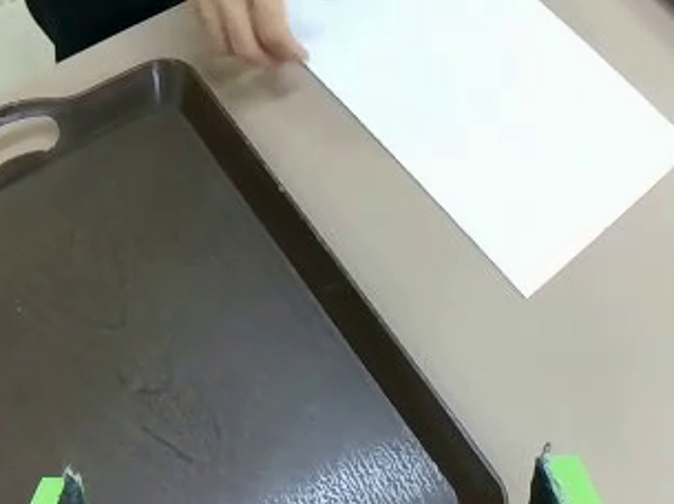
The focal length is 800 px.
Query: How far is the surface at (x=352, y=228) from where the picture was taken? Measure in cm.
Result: 53 cm
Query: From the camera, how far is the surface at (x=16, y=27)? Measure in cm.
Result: 171 cm
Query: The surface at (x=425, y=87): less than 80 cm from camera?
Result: Yes
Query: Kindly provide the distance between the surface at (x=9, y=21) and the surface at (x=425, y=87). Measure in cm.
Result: 146 cm
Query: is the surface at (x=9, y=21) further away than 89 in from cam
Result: No
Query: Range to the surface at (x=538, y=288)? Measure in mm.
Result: 529 mm
